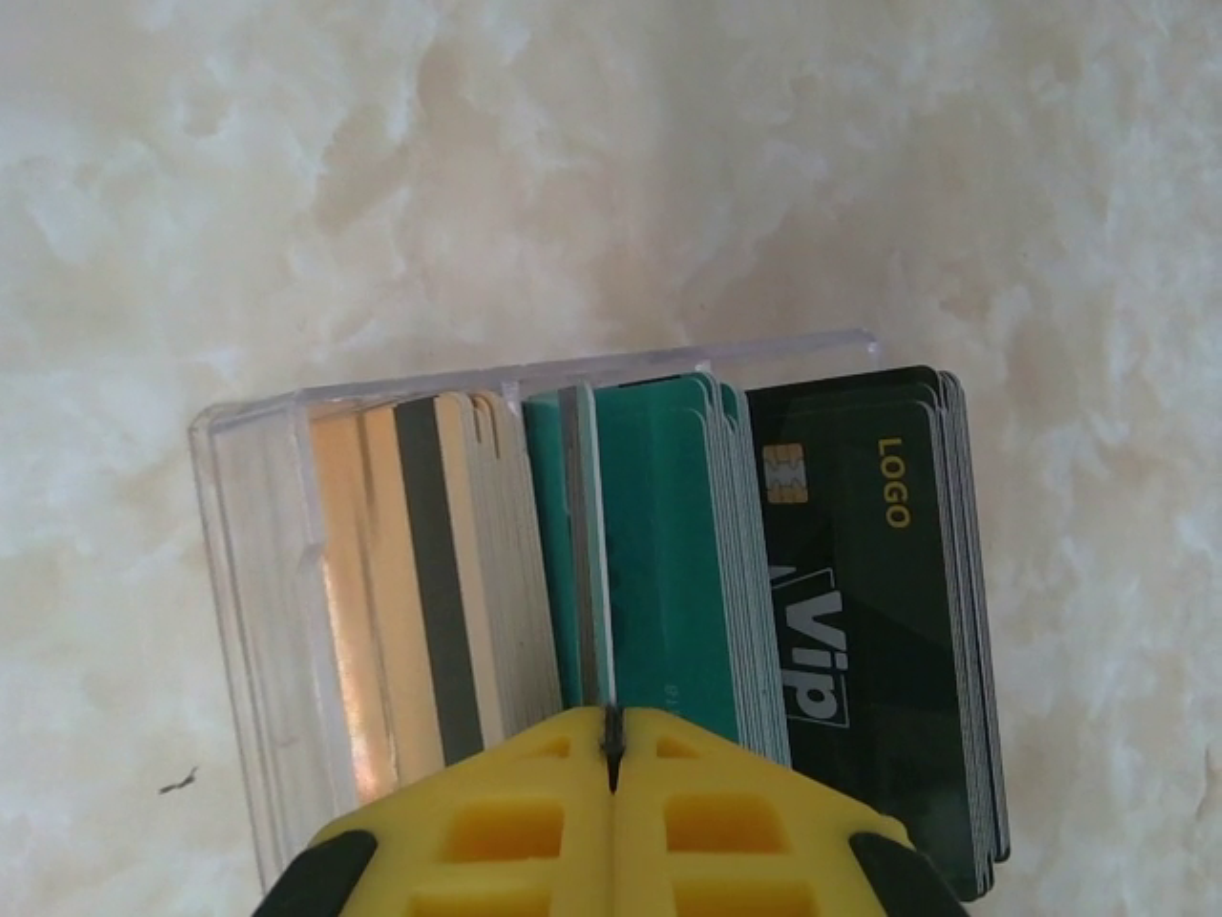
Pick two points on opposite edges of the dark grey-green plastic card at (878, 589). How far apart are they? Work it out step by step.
Physical size ≈ 7.9 cm
Opposite edges: (853, 378), (908, 827)
Size in the image = √((908 − 853)² + (827 − 378)²) = 452 px
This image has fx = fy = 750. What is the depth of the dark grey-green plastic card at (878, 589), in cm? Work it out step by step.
Depth = focal length × physical size ÷ size in the image = 750 × 7.9 ÷ 452 = 13.1 cm
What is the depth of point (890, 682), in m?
0.130
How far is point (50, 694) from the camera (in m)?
0.138
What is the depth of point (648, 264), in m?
0.189
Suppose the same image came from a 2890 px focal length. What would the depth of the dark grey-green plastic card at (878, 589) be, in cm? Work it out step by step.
Depth = focal length × physical size ÷ size in the image = 2890 × 7.9 ÷ 452 = 50.5 cm
